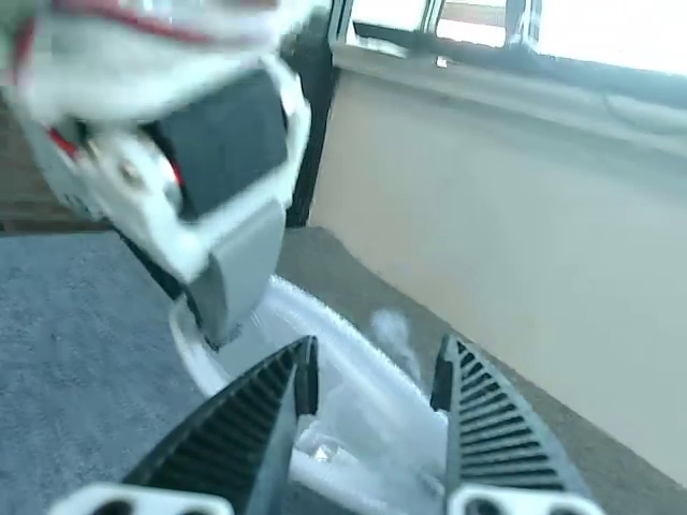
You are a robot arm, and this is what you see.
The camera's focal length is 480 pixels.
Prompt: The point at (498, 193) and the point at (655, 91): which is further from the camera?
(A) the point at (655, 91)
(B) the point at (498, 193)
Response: (B) the point at (498, 193)

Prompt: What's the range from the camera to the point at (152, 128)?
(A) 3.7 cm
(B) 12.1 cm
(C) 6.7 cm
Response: (B) 12.1 cm

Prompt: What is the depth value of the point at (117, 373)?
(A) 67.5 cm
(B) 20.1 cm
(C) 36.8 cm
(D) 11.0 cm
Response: (C) 36.8 cm

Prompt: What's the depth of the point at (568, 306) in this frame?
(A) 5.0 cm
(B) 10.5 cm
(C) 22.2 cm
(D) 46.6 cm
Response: (D) 46.6 cm

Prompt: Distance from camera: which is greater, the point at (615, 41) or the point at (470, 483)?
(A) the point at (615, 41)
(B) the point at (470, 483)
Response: (A) the point at (615, 41)

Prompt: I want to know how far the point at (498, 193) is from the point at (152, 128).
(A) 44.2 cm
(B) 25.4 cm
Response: (A) 44.2 cm

